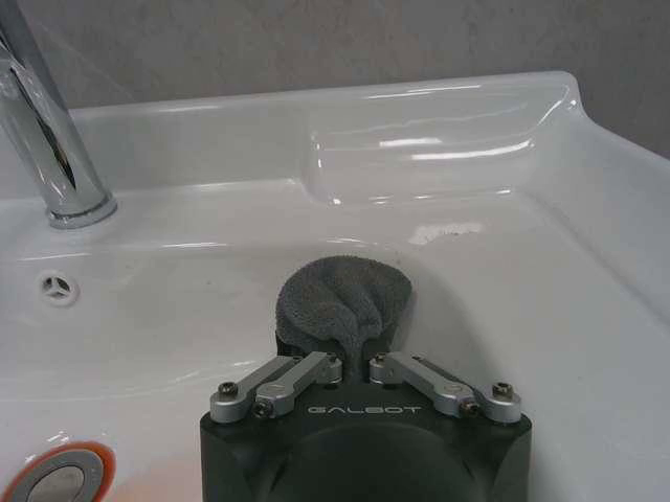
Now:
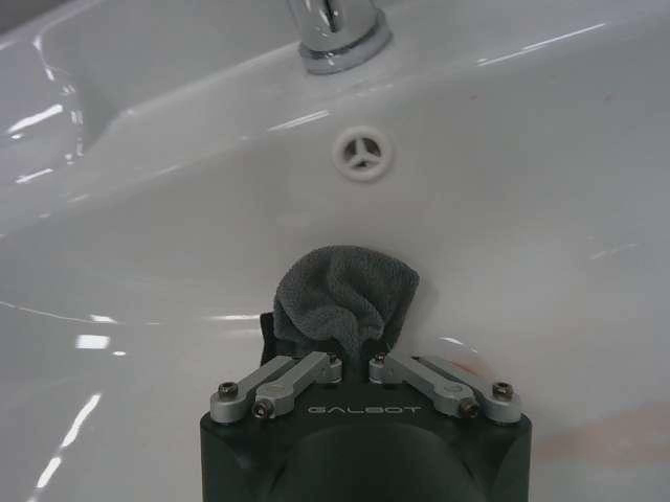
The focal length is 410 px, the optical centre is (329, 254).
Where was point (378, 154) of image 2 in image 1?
[68, 290]
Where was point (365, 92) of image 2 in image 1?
[66, 249]
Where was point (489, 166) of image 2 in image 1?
[142, 312]
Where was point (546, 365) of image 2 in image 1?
[154, 459]
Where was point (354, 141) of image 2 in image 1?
[50, 279]
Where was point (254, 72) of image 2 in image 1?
[23, 210]
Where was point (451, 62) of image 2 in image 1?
[122, 244]
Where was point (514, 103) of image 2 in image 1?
[154, 277]
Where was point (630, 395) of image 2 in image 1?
[193, 485]
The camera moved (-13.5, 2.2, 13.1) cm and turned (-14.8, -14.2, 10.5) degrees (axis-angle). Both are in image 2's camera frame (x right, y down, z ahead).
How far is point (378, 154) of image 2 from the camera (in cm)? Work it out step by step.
Same point in image 1: (68, 290)
Lens distortion: small
Corrected for the turn = (68, 290) rotated by (14.8, 14.2, -10.5) degrees = (194, 219)
Disparity in x = 194 - 378 = -184 px
Pixels from centre = 194 - 329 = -135 px
Depth = (focal length × move right - pixels from centre × move ahead) / disparity = (410 × (-13.5) - (-135) × 13.1) / (-184) = (-5535 - (-1768.5)) / (-184) = -3766.5 / (-184) = 20.5 cm
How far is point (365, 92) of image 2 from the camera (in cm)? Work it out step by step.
Same point in image 1: (66, 249)
Lens distortion: small
Corrected for the turn = (66, 249) rotated by (14.8, 14.2, -10.5) degrees = (182, 183)
Disparity in x = 182 - 365 = -183 px
Pixels from centre = 182 - 329 = -147 px
Depth = (focal length × move right - pixels from centre × move ahead) / disparity = (410 × (-13.5) - (-147) × 13.1) / (-183) = (-5535 - (-1925.7)) / (-183) = -3609.3 / (-183) = 19.7 cm
